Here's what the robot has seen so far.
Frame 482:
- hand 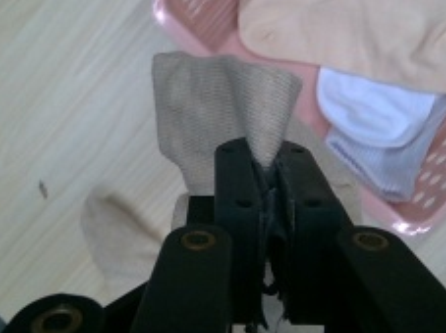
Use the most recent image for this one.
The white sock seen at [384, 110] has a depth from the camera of 30.6 centimetres.
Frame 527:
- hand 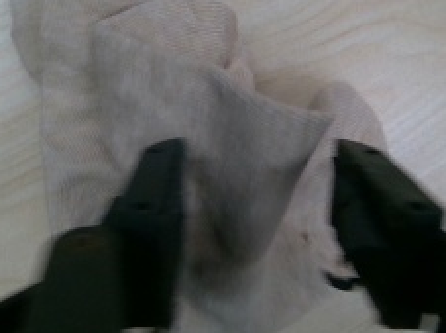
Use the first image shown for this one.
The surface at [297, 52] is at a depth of 31.5 centimetres.
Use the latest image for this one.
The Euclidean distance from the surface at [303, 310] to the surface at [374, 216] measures 6.9 centimetres.
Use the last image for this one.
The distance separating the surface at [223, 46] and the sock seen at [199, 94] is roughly 2.4 centimetres.
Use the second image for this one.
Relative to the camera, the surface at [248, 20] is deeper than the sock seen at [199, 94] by 4.3 centimetres.
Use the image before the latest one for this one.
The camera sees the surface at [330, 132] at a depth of 31.7 centimetres.
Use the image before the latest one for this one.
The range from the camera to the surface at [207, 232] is 7.6 centimetres.
